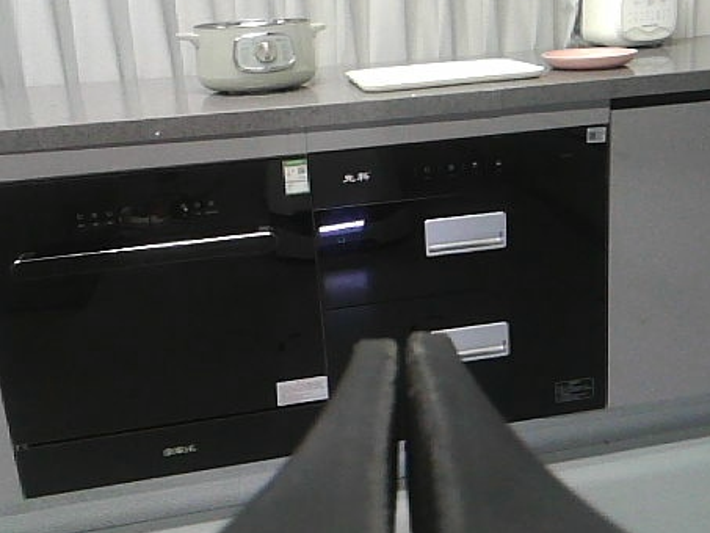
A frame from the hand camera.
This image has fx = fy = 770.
<question>Find the depth of the spot at (44,281).
[A] 5 ft [B] 18 ft [C] 9 ft [D] 2 ft</question>
<answer>[A] 5 ft</answer>
<question>How far back from the lens is the spot at (679,243)?
[A] 3 ft [B] 5 ft</question>
<answer>[B] 5 ft</answer>
<question>Depth reading at the spot at (232,463)?
[A] 10 ft [B] 5 ft</question>
<answer>[B] 5 ft</answer>
<question>Let me know the depth of the spot at (596,135).
[A] 8 ft [B] 5 ft [C] 3 ft [D] 14 ft</question>
<answer>[B] 5 ft</answer>
